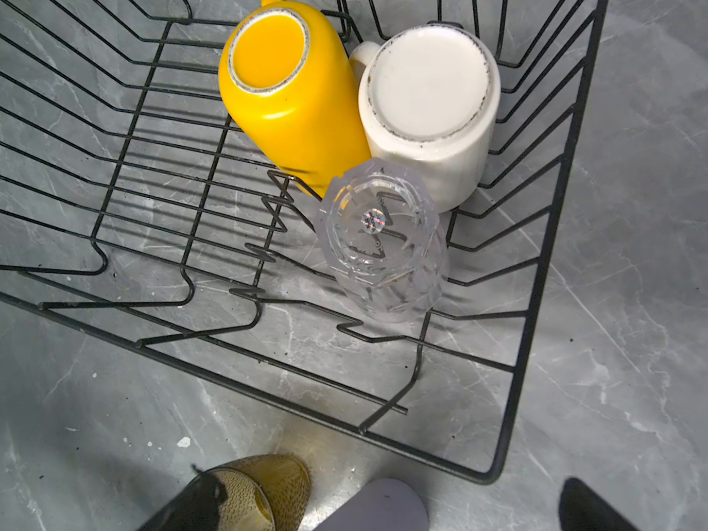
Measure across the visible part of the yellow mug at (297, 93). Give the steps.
Real size ≈ 7.3 cm
Edges: (247, 134), (346, 54)
Apparent size = sqrt((346 - 247)^2 + (134 - 54)^2) = 127 px
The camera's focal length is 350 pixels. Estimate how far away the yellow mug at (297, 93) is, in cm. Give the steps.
Distance from the camera = focal length * real size / apparent size = 350 * 7.3 / 127 = 20.1 cm
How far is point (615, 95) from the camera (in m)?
0.28
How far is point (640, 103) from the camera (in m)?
0.28
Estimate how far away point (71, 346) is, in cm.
35.1
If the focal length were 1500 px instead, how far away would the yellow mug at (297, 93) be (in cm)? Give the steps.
Distance from the camera = focal length * real size / apparent size = 1500 * 7.3 / 127 = 86.2 cm
